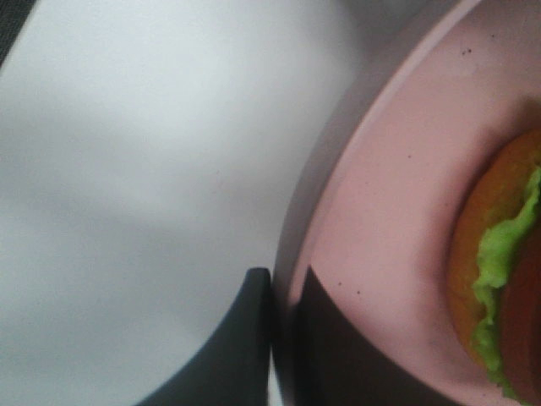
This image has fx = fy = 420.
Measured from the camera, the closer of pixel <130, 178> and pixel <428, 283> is pixel <428, 283>.
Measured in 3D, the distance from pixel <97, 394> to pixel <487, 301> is 0.175 m.
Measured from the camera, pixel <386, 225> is 0.131 m away.
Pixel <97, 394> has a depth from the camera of 0.201 m.
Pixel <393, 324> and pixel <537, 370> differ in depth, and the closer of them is pixel <537, 370>.
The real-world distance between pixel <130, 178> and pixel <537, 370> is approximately 0.149 m.
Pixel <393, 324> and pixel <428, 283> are 0.018 m apart.
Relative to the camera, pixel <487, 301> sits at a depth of 0.128 m.
